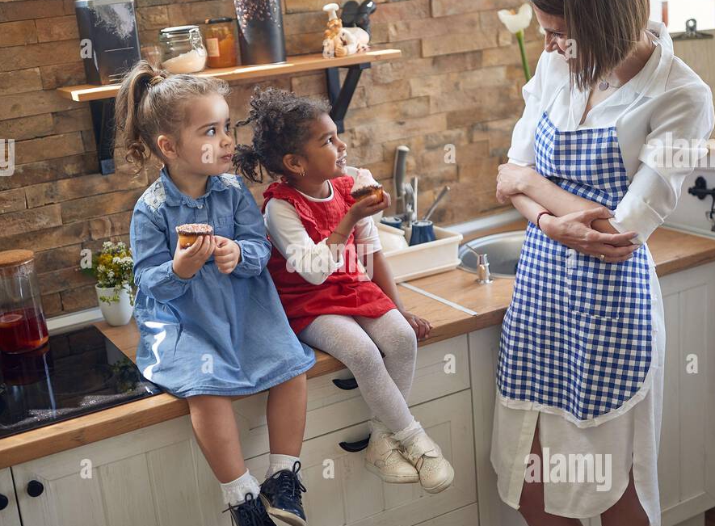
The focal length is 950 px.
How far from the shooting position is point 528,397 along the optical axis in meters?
2.07

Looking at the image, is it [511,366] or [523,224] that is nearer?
[511,366]

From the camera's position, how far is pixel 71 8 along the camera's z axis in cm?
213

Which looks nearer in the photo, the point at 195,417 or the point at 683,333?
the point at 195,417

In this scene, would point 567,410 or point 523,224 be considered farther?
point 523,224

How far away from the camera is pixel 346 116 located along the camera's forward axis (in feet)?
8.32

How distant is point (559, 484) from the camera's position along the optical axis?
206 cm

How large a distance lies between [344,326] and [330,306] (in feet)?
0.21

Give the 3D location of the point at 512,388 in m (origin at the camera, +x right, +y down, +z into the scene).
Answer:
(0.34, 0.27, 2.09)

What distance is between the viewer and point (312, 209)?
1979 millimetres

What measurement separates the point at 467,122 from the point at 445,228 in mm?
308

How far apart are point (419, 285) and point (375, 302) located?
388mm

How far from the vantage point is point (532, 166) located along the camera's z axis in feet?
6.77

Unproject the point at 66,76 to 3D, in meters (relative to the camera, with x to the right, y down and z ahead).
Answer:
(-0.65, -0.42, 2.14)

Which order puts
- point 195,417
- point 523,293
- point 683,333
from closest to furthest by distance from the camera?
point 195,417 < point 523,293 < point 683,333

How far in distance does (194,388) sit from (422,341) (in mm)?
529

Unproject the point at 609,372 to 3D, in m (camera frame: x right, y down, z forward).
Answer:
(0.51, 0.22, 1.96)

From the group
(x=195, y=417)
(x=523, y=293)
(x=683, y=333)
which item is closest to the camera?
(x=195, y=417)

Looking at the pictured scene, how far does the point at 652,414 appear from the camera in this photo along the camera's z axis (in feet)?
6.56

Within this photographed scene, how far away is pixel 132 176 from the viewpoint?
225 centimetres

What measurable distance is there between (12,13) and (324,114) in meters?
0.74

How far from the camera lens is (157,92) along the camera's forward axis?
1852 millimetres

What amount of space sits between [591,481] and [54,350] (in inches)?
47.0
